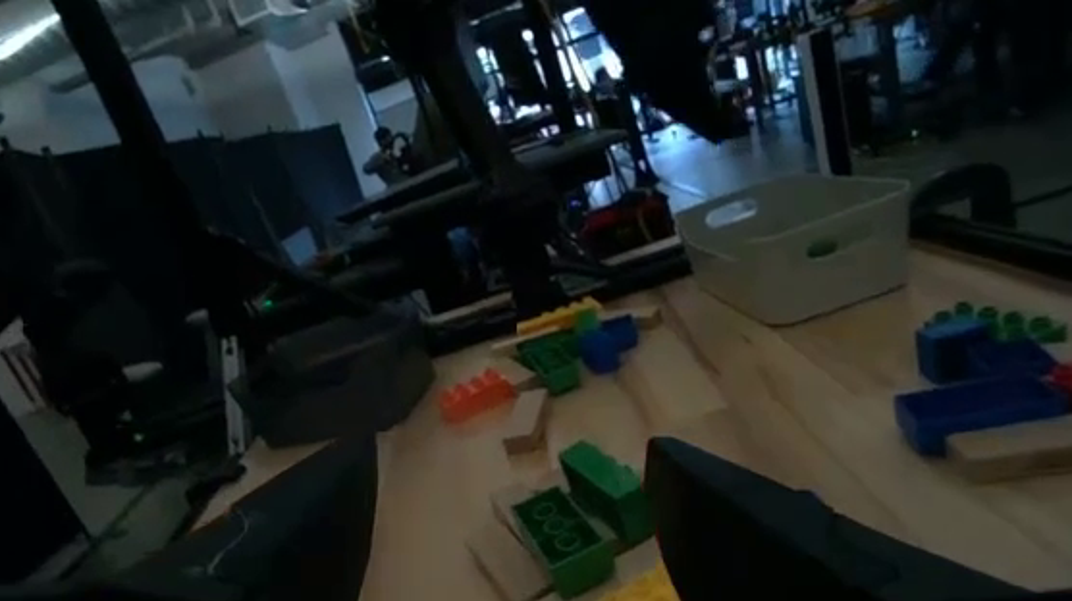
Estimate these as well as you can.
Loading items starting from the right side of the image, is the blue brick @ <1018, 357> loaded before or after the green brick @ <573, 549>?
before

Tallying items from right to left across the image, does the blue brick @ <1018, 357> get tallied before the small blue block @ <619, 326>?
yes

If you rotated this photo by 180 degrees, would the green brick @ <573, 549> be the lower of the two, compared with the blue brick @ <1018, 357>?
no

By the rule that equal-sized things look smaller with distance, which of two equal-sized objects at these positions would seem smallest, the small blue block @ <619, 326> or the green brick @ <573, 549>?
the small blue block

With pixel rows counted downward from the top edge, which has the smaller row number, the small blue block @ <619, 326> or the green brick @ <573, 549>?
the small blue block

